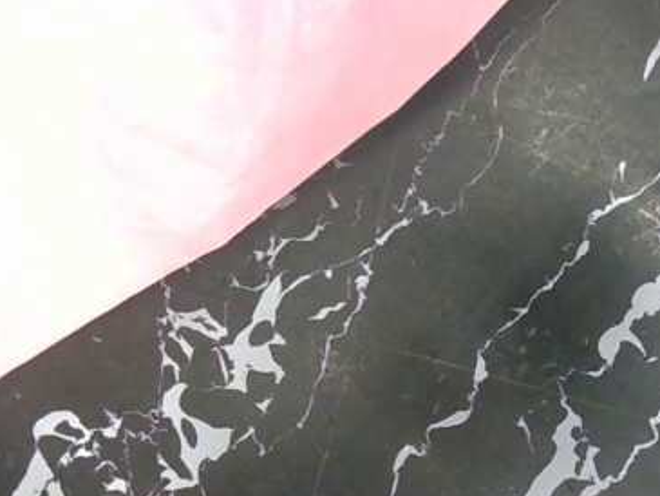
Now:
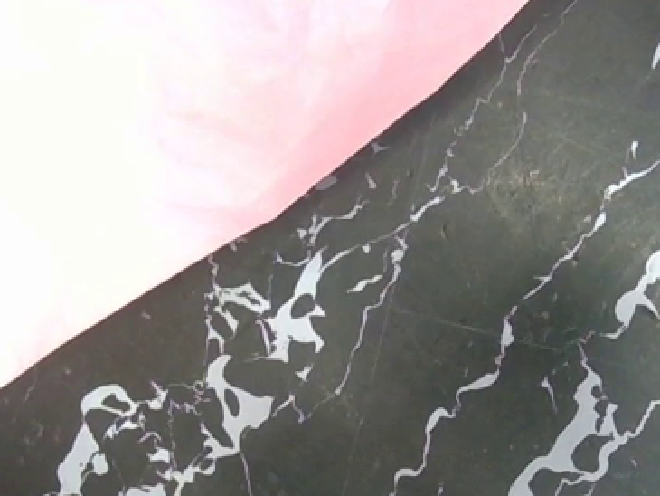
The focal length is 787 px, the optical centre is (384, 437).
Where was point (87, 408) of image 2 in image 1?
[39, 434]
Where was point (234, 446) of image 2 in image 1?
[192, 478]
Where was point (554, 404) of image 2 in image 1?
[530, 445]
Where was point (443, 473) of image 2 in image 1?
out of view
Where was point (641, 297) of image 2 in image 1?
[626, 333]
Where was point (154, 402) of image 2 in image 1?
[108, 430]
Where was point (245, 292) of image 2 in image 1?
[199, 317]
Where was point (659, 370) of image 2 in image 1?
[644, 412]
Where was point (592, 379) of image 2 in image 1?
[572, 419]
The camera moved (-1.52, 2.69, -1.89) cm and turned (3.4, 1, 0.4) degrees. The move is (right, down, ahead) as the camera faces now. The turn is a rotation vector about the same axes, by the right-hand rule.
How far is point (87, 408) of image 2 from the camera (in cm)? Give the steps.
In image 1: (39, 434)
Lens distortion: small
With the camera's turn undone = (39, 434) rotated by (-3.4, -1, -0.4) degrees = (22, 483)
Parallax in y = 483 - 408 = 75 px
Pixels from centre = 483 - 437 = 46 px
Depth = (focal length * move down - pixels from centre * move ahead) / parallax = (787 * 2.69 - 46 * (-1.89)) / 75 = (2117.03 - (-86.94)) / 75 = 2203.97 / 75 = 29.4 cm
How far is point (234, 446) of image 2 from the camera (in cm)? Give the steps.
In image 1: (192, 478)
Lens distortion: small
With the camera's turn undone = (192, 478) rotated by (-3.4, -1, -0.4) degrees = (177, 527)
Parallax in y = 527 - 446 = 81 px
Pixels from centre = 527 - 437 = 90 px
Depth = (focal length * move down - pixels from centre * move ahead) / parallax = (787 * 2.69 - 90 * (-1.89)) / 81 = (2117.03 - (-170.1)) / 81 = 2287.13 / 81 = 28.2 cm
